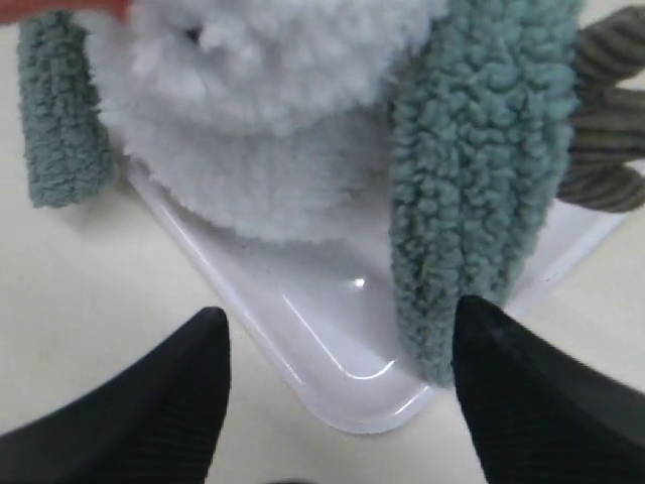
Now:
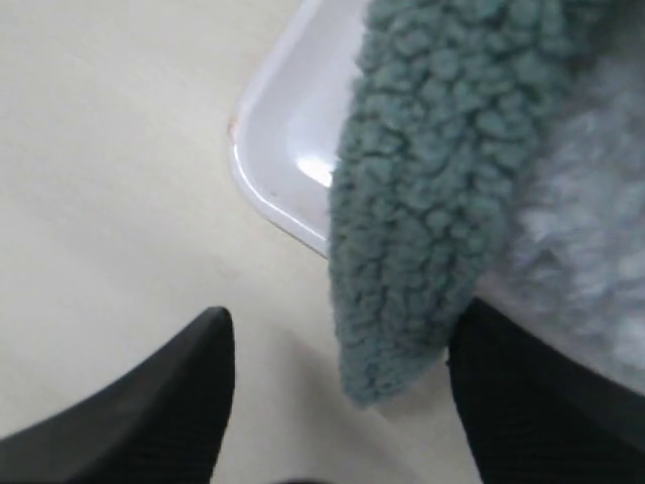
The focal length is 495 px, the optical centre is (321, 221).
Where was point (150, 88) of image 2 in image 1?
out of view
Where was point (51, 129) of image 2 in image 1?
out of view
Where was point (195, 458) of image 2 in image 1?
on the gripper
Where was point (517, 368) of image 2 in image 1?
on the gripper
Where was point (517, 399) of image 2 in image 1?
on the gripper
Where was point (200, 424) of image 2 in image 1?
on the gripper
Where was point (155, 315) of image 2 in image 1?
out of view
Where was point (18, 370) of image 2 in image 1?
out of view
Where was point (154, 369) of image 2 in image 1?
on the gripper
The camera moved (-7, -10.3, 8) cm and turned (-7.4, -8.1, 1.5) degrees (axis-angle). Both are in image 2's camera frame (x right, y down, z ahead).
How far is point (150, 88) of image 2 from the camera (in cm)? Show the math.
Same point in image 1: out of view, so can't triangulate
Depth by eye ≈ 19.3 cm
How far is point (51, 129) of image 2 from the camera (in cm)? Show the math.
Same point in image 1: out of view, so can't triangulate
Depth by eye ≈ 19.6 cm
